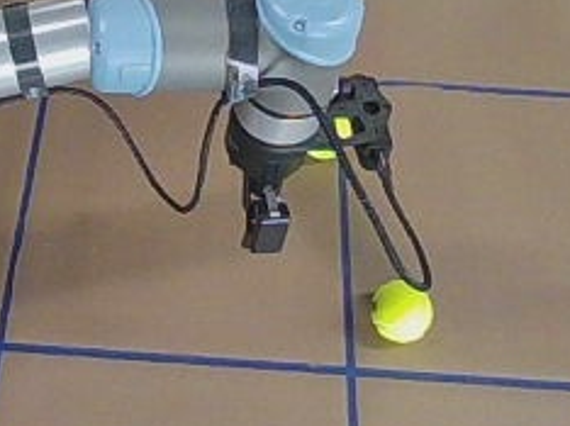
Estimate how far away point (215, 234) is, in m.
1.10
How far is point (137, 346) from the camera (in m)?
1.02
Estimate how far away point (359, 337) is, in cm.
103.0
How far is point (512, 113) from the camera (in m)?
1.21
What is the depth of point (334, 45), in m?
0.62
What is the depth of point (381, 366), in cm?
100.6
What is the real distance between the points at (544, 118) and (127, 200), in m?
0.57
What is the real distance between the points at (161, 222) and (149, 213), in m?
0.02
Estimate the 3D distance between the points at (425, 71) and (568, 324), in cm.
37.9
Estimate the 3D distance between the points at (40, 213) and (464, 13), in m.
0.67
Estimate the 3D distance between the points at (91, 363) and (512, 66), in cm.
70.4
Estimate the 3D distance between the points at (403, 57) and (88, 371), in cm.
61.0
